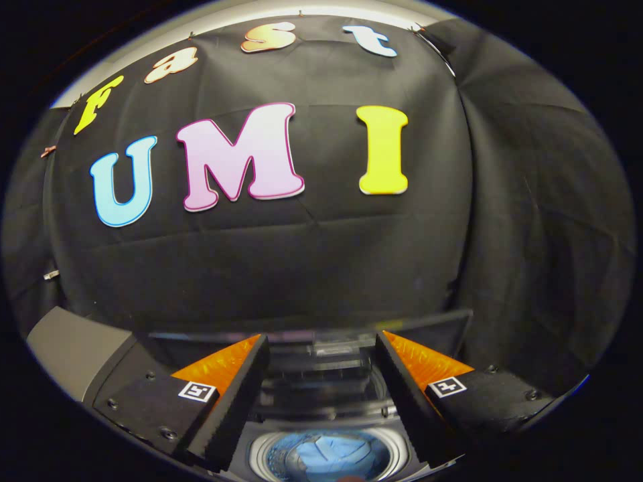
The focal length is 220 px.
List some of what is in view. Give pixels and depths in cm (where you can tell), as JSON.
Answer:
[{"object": "washing machine", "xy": [78, 347]}, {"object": "booth", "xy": [289, 268], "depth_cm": 67.3}, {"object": "dark transparent lid", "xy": [317, 355]}]

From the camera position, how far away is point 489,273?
1.948 ft

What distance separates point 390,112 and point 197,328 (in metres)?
1.126

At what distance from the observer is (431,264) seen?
28.68 inches

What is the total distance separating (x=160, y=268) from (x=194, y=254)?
0.162m

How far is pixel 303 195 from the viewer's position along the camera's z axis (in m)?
0.632

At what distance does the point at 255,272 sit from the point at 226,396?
0.625 m

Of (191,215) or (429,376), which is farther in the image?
(191,215)

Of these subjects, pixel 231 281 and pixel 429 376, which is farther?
pixel 231 281

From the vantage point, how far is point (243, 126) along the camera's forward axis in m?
0.544

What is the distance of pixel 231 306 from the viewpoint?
679 millimetres

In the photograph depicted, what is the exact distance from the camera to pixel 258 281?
0.671 metres

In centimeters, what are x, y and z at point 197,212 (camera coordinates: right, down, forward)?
(-37.7, -10.4, 59.3)

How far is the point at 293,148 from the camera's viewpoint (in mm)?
591

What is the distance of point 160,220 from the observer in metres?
0.573

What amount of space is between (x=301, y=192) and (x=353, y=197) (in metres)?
0.161

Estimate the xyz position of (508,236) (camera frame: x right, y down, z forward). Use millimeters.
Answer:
(611, -26, 525)
